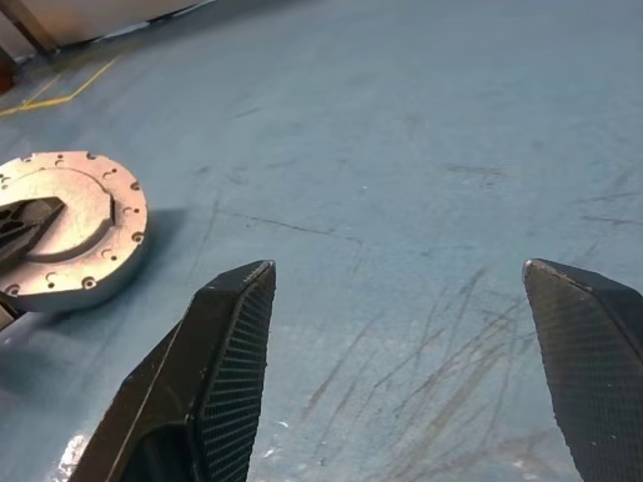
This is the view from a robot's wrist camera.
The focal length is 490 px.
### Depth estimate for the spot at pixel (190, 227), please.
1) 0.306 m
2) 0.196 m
1) 0.306 m

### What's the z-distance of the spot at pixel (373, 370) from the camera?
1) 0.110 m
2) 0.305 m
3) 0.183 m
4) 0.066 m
3) 0.183 m

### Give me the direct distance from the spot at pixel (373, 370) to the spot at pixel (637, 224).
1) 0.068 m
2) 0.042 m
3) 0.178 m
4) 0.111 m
4) 0.111 m

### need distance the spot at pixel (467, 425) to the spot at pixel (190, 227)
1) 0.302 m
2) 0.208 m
2) 0.208 m

